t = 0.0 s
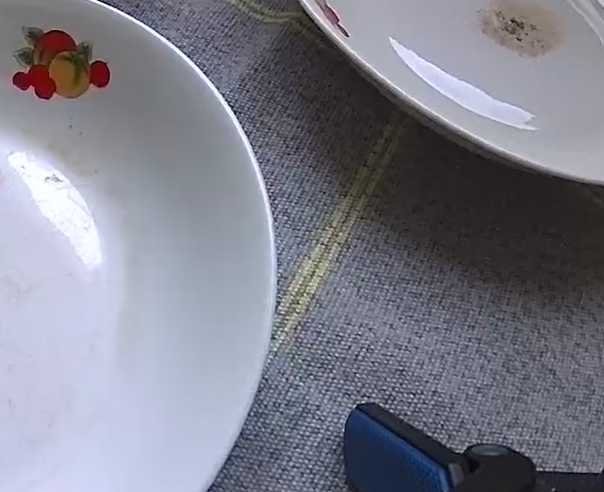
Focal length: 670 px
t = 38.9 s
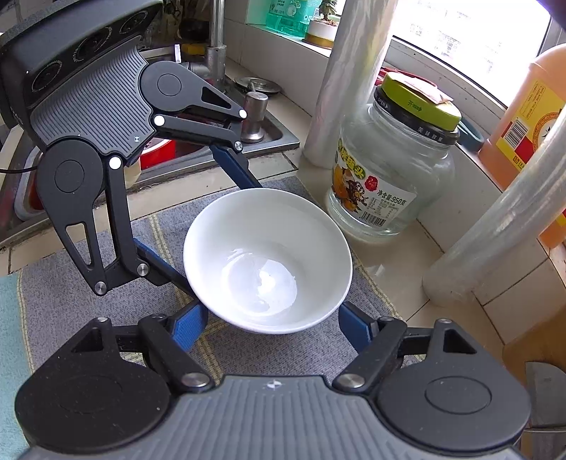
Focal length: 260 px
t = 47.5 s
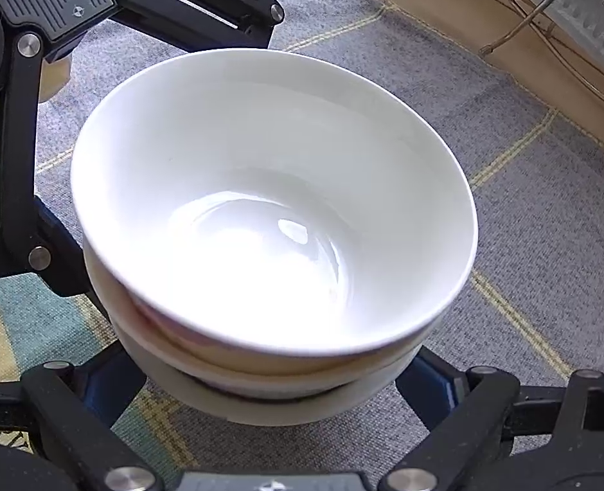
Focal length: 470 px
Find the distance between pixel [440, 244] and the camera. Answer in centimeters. I'd estimate 11.9 cm.
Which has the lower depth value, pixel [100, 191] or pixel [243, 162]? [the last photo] Pixel [100, 191] is closer to the camera.
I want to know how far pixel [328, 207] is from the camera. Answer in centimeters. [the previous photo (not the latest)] The camera is 26.9 cm from pixel [328, 207].
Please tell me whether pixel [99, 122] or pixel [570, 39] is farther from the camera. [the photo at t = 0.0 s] Pixel [570, 39] is the more distant one.
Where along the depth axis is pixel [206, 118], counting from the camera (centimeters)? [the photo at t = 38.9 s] 17.2 cm.
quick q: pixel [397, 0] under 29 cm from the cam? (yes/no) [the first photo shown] Yes
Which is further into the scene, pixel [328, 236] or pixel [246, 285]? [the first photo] Pixel [328, 236] is deeper.
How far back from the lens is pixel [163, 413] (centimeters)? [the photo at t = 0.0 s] 13.5 cm.
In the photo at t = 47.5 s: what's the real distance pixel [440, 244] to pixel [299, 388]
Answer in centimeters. They're about 5.3 cm apart.
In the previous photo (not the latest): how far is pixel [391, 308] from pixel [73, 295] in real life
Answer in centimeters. ~27.1 cm
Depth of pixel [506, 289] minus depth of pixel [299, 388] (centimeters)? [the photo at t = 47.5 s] Just about 13.1 cm.
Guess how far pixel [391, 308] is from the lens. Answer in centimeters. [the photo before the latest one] I'd estimate 20.8 cm.
